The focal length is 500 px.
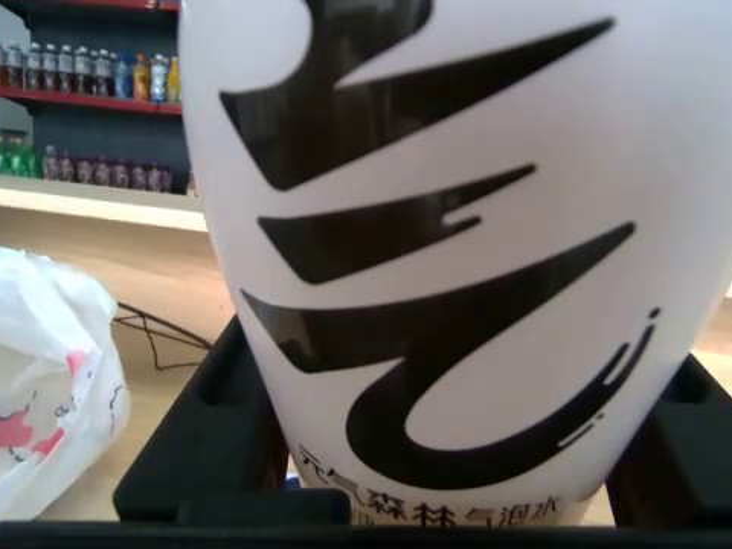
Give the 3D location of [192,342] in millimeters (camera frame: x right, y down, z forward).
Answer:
(-207, 82, 619)

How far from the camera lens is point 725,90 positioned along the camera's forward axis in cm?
4.5

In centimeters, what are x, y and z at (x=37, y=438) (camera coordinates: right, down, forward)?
(-25.9, 13.0, 41.1)

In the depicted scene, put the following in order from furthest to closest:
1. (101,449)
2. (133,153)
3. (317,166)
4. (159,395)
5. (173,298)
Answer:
(133,153), (173,298), (159,395), (101,449), (317,166)

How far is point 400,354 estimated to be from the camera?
6.0cm

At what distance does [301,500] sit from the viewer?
0.06 meters

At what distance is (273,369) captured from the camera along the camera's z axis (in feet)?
0.24

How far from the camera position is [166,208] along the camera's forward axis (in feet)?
1.79

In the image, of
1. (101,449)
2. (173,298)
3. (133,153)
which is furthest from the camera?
(133,153)

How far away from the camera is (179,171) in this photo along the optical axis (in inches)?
74.56

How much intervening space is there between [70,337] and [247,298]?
1.352 ft

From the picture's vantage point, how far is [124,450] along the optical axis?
0.41 meters

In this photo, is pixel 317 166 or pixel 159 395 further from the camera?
pixel 159 395

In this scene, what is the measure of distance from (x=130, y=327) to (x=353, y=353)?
0.65 metres

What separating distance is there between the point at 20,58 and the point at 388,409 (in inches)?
95.03

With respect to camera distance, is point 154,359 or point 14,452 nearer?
point 14,452

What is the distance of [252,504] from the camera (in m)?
0.06

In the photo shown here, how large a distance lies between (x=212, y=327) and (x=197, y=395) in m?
0.57

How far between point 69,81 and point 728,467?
2323 millimetres

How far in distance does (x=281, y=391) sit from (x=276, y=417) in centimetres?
1.2

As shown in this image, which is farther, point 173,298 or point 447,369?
point 173,298

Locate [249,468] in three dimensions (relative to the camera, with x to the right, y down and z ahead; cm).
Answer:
(-1.6, 2.7, 7.1)

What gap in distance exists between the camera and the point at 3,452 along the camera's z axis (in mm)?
399
